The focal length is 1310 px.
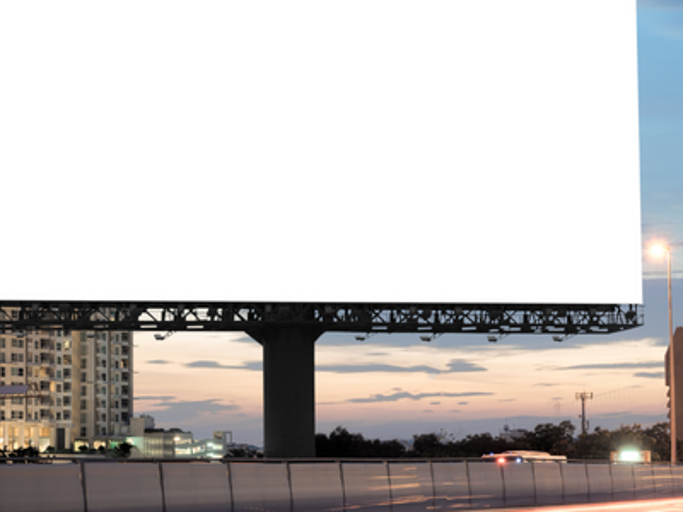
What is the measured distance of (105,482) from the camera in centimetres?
2151

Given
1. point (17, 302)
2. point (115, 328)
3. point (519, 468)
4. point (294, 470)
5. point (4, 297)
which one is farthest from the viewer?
point (115, 328)

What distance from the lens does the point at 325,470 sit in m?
26.6

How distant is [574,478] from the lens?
34258mm

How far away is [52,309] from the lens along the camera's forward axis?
2375 inches

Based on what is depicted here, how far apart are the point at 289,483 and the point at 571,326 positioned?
4366 cm

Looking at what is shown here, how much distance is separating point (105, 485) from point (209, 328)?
135 feet

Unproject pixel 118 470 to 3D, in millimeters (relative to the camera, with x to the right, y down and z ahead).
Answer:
(-3689, 3556, 21972)

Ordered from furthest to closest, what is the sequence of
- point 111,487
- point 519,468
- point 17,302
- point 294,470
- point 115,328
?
point 115,328
point 17,302
point 519,468
point 294,470
point 111,487

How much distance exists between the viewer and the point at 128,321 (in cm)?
6501

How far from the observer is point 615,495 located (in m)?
35.6

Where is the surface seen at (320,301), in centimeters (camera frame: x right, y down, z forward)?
(-75, 161, 4676)

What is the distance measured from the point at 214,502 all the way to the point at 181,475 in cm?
88

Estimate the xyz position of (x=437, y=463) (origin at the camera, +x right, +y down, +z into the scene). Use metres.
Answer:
(2.24, 4.82, 30.38)

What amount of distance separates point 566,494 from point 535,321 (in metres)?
34.8

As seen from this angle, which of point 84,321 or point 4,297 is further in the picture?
point 84,321

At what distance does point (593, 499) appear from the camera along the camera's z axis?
113ft

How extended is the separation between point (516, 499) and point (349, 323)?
28.1 m

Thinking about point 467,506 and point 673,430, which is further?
point 673,430

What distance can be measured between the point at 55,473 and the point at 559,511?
1107cm

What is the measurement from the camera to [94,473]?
21.4 metres

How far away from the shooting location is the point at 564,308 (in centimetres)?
6612

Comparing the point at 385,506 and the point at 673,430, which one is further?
the point at 673,430
